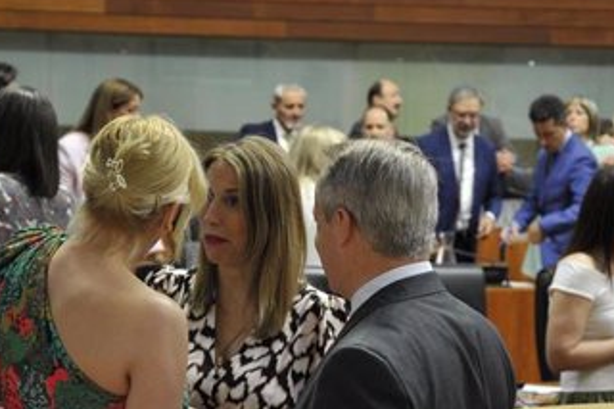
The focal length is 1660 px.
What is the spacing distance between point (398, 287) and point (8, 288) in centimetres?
66

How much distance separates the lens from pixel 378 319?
2.26 meters

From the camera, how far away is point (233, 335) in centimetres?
297

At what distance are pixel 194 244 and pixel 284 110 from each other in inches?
109

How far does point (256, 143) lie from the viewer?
9.91 feet

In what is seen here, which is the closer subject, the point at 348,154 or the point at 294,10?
the point at 348,154

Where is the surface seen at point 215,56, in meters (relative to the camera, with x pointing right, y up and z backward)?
(-0.64, 1.03, -11.65)

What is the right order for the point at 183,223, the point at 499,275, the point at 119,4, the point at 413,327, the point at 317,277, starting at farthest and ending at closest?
1. the point at 119,4
2. the point at 499,275
3. the point at 317,277
4. the point at 183,223
5. the point at 413,327

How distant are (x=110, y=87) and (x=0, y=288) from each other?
3338 mm

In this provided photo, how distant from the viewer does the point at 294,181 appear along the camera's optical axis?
3026 mm

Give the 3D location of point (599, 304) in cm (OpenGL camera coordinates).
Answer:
(76, -26, -429)

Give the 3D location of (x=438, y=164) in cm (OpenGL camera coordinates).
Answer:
(66, 20, -833)

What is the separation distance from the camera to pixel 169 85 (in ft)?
38.0

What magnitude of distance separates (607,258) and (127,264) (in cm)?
209

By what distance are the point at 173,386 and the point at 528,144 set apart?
9.68 m

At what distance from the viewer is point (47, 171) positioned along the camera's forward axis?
4428mm

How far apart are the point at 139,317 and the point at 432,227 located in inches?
17.7

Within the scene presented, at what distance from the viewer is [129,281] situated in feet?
8.11

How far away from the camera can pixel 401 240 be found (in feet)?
7.60

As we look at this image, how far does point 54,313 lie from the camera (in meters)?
2.50

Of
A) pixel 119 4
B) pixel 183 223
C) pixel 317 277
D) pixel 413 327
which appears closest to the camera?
pixel 413 327

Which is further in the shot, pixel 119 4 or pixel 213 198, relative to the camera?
pixel 119 4

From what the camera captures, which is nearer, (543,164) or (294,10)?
(543,164)
